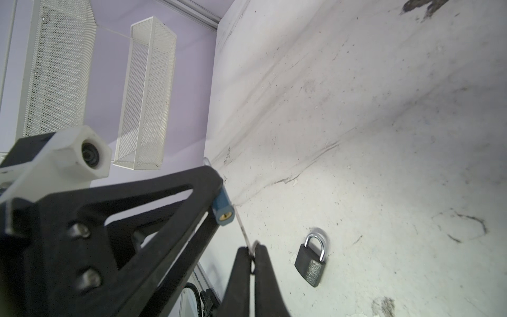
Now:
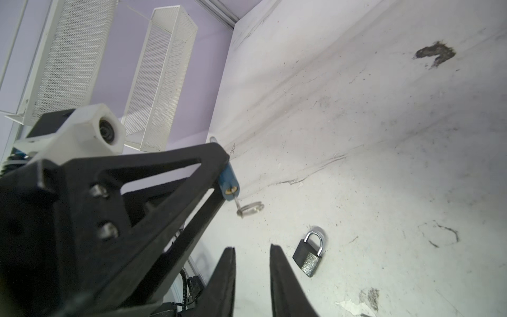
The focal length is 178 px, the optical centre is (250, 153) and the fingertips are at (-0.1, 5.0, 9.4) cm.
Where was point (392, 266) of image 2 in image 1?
[405, 270]
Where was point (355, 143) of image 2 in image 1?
[346, 126]
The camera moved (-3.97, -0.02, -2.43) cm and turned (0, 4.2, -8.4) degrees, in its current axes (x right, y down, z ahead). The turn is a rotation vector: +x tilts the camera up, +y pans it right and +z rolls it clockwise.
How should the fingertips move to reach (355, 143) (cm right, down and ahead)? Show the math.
In image 1: (346, 126)
Lens distortion: small
Corrected for the turn = (346, 126) rotated by (0, -4.2, 8.4) degrees = (333, 140)
Parallax in x = 333 − 355 = -22 px
Pixels from centre = 333 − 250 = 83 px
Depth = (focal length × move right − pixels from centre × move ahead) ÷ parallax = (178 × (-3.97) − 83 × (-2.43)) ÷ (-22) = (-706.66 − (-201.69)) ÷ (-22) = -504.97 ÷ (-22) = 23.0 cm
Right of the camera = (x − centre x) × depth ÷ focal length = (355 − 250) × 23.0 ÷ 178 = 13.6 cm
Down from the camera = (y − centre y) × depth ÷ focal length = (143 − 153) × 23.0 ÷ 178 = -1.3 cm
Offset = (right, down, depth) − fingertips = (13.6, -1.3, 23.0) − (-0.1, 5.0, 9.4) = (13.7, -6.3, 13.6) cm
Between the fingers? no
